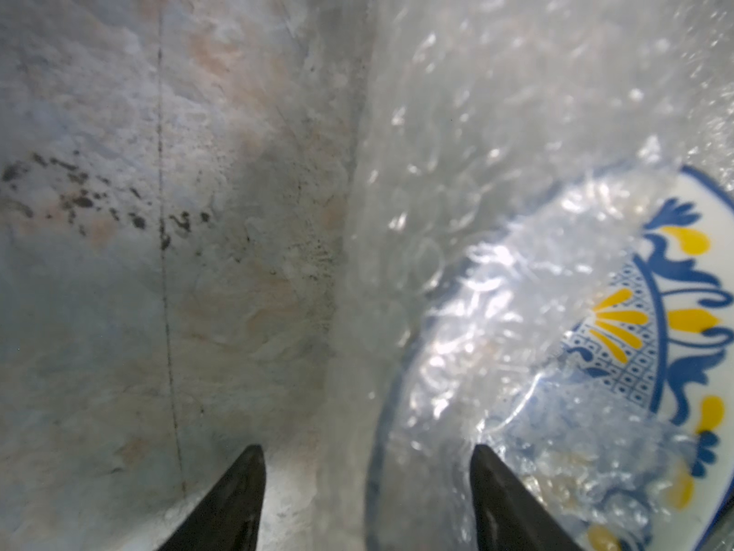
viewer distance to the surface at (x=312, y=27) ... 8.6 cm.
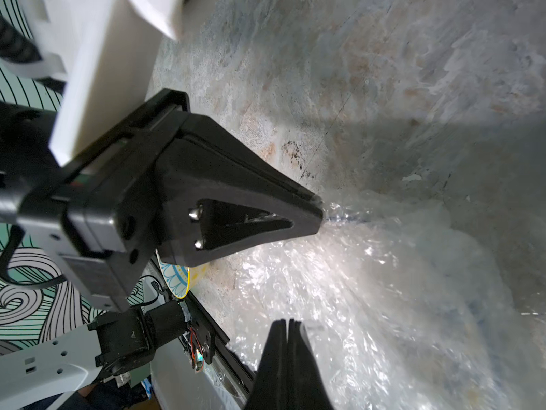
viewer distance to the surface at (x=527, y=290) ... 11.4 cm.
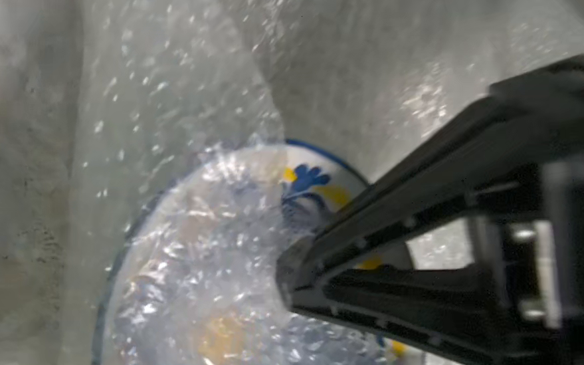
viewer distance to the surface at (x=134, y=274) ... 12.0 cm.
